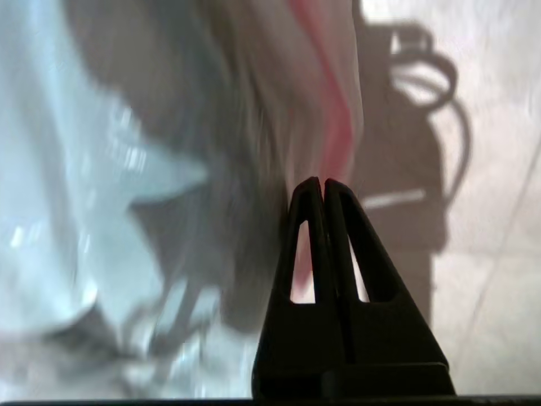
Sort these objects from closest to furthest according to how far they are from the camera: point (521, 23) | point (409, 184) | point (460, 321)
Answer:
point (521, 23) → point (409, 184) → point (460, 321)

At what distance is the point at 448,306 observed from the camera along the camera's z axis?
46.8 cm

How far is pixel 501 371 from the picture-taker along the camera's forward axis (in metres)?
0.53

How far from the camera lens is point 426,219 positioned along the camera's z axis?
406 millimetres

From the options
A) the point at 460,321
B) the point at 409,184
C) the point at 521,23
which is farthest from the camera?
the point at 460,321

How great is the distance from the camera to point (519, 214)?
0.39 metres

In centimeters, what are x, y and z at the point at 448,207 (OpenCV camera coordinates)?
(20.0, 0.5, 39.6)

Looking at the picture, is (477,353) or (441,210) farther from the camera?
(477,353)

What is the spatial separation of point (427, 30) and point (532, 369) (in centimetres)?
51.9

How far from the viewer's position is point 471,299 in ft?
1.50

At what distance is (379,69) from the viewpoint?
33.2 cm

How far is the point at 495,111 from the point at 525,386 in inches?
18.17

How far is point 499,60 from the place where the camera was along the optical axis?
314 mm

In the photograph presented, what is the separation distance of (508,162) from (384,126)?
0.451 ft

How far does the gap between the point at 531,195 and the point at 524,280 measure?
125 mm

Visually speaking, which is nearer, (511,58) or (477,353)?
(511,58)

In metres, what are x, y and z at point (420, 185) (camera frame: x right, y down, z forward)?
(0.164, -0.019, 0.387)

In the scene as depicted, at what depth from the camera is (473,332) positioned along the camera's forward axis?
0.49m

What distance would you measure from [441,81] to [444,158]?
3.14 inches

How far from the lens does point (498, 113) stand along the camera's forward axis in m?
0.34

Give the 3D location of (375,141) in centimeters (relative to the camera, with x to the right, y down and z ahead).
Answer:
(10.8, -6.3, 36.9)

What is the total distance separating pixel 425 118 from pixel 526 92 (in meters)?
0.09

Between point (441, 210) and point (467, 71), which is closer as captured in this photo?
point (467, 71)
